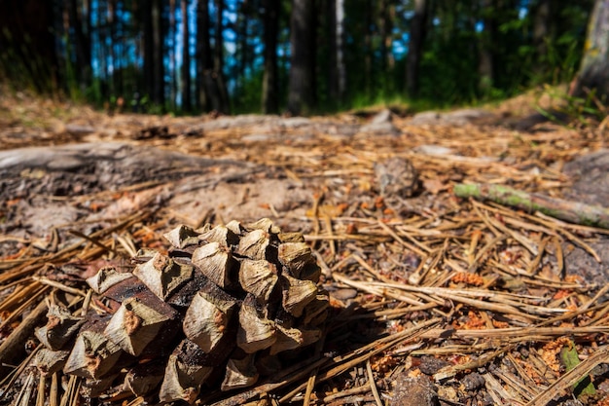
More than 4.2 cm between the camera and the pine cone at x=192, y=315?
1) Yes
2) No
1)
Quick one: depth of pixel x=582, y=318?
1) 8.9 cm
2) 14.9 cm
1)
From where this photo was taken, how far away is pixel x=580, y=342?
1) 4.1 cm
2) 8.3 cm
2)
